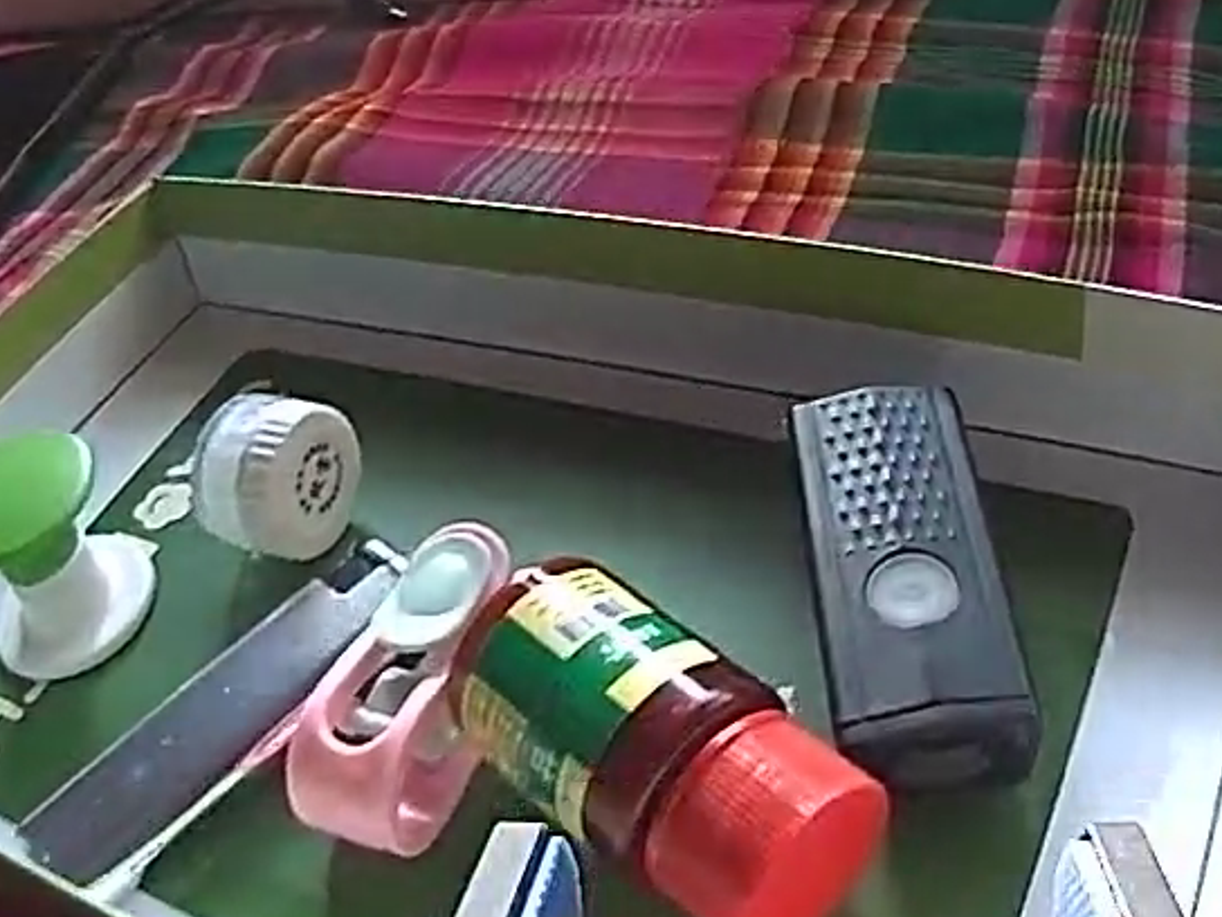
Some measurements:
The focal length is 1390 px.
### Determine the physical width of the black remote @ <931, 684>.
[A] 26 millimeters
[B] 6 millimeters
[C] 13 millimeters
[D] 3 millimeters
A

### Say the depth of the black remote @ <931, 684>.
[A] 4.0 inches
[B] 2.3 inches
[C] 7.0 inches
C

